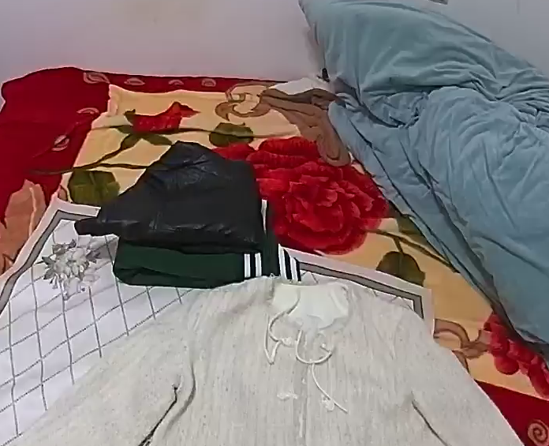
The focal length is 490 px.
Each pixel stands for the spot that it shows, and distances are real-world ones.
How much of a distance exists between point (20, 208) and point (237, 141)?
20.45 inches

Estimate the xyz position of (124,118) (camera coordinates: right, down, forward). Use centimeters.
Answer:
(-37.2, -28.1, 118.5)

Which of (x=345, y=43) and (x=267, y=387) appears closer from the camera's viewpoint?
(x=267, y=387)

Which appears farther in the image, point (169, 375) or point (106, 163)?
point (106, 163)

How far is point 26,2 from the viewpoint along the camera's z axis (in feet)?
3.842

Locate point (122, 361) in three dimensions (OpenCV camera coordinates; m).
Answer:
(-0.239, 0.218, 0.714)

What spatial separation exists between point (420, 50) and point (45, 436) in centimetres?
104.8

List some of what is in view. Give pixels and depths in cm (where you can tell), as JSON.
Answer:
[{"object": "white tweed jacket", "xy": [267, 432], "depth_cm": 67.0}, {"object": "crumpled blue duvet", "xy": [503, 179], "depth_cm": 79.6}, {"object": "black jacket", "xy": [188, 195]}]

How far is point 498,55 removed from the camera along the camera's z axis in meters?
1.067

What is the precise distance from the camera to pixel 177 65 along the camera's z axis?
54.24 inches

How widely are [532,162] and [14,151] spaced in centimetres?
112.2

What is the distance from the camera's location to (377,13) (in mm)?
1004

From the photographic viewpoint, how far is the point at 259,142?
3.784 feet

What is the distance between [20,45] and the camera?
126.8 cm

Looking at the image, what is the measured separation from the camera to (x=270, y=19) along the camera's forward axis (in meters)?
1.276

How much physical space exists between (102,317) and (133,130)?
1.810 ft

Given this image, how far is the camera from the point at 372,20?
3.306ft
